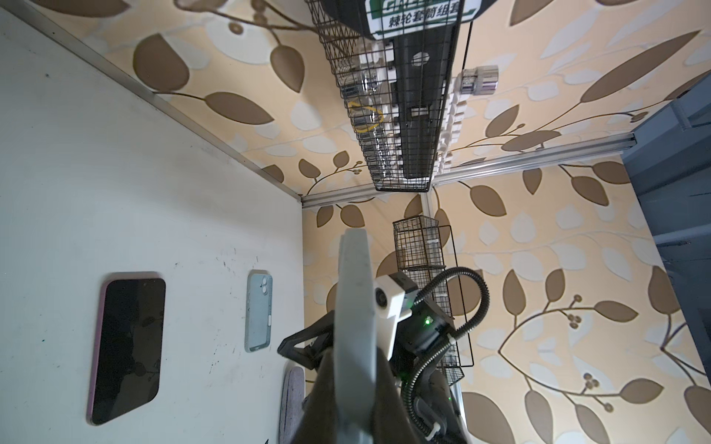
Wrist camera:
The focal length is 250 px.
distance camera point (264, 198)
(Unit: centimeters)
63.4 cm

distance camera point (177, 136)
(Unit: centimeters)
41.7 cm

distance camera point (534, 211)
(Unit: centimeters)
69.9 cm

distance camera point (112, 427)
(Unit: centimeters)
28.5 cm

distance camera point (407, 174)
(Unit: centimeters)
37.2 cm

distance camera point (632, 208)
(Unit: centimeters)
64.0 cm

